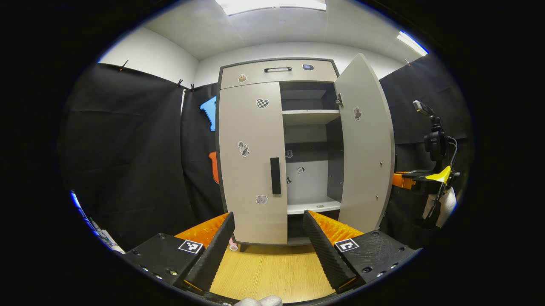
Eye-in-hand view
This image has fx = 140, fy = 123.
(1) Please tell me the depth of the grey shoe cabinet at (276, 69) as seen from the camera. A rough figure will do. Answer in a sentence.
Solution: It's roughly 49 centimeters from the lens.
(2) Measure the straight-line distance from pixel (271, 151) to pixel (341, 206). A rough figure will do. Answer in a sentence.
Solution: They're about 42 centimeters apart.
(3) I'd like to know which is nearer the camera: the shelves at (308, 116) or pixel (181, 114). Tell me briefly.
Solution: Closer: the shelves at (308, 116)
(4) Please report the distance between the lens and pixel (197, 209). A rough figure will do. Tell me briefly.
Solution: Depth: 117 centimeters.
